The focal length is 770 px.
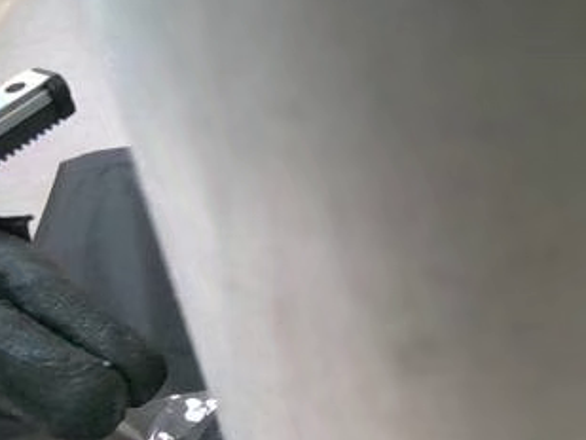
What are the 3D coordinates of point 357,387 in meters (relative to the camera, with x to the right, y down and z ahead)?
(0.004, 0.011, 0.051)

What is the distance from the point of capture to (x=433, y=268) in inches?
1.76

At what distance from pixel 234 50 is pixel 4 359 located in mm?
120

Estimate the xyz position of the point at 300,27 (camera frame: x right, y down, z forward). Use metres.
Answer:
(0.001, -0.010, 0.041)

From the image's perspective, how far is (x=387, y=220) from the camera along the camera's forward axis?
4.4 centimetres

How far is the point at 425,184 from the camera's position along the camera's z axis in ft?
0.139

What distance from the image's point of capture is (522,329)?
1.77 inches

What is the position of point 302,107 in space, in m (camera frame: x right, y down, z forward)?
(0.001, -0.006, 0.043)

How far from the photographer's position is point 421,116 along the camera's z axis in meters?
0.041

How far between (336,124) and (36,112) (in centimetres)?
18.8

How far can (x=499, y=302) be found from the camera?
0.146ft

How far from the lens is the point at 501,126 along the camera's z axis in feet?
0.130

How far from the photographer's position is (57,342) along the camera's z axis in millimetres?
151

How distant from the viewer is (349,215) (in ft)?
0.147
